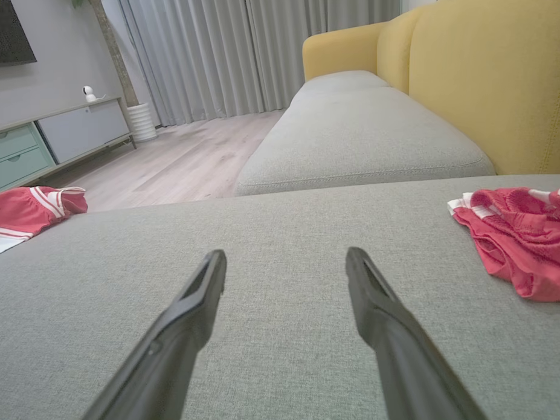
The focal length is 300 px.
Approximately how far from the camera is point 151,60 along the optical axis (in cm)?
374.3

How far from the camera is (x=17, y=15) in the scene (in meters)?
2.31

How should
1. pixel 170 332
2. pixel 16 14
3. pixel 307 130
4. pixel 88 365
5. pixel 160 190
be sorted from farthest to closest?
pixel 16 14
pixel 160 190
pixel 307 130
pixel 88 365
pixel 170 332

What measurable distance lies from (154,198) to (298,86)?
8.312ft

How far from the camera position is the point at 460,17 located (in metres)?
0.81

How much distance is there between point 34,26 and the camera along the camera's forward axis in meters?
2.44

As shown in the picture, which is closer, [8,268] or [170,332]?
[170,332]

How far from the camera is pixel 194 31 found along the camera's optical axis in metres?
3.52

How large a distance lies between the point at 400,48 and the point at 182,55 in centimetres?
294.7

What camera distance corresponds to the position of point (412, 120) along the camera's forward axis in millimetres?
780

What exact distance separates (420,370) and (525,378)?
17.0 cm

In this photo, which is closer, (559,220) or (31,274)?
(559,220)

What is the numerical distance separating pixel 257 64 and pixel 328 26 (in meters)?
0.87

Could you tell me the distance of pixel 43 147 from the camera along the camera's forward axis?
2082 millimetres

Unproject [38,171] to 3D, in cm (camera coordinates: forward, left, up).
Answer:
(202.6, 165.3, 26.5)

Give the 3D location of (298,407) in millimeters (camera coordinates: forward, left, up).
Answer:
(173, -11, -122)

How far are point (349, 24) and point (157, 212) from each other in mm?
3506

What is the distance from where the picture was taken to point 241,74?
364.6cm

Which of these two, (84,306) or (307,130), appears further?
(307,130)

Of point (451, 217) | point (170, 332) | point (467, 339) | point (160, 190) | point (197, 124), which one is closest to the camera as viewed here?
point (170, 332)

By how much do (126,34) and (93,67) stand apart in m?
0.88

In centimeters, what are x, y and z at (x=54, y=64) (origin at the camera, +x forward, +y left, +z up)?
(260.2, 194.2, 125.6)

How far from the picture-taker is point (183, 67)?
3.72m
